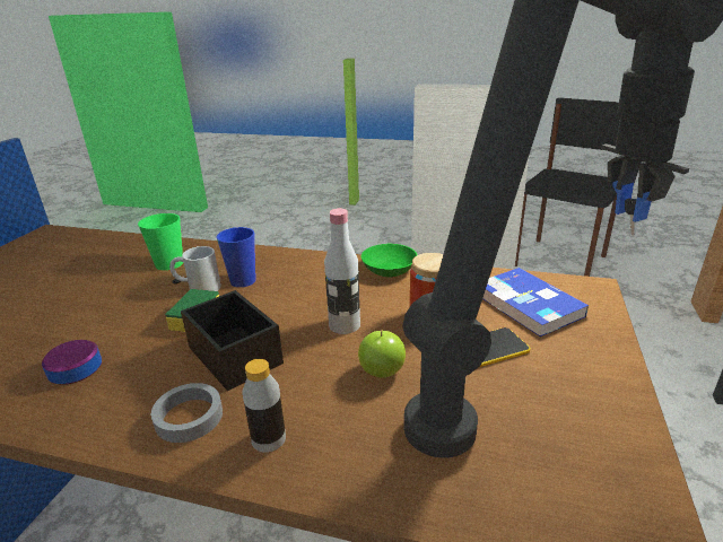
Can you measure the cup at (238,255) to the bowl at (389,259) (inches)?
13.5

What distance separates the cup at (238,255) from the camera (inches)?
41.4

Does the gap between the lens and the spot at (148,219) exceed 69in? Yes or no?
No

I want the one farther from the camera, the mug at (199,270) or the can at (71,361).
mug

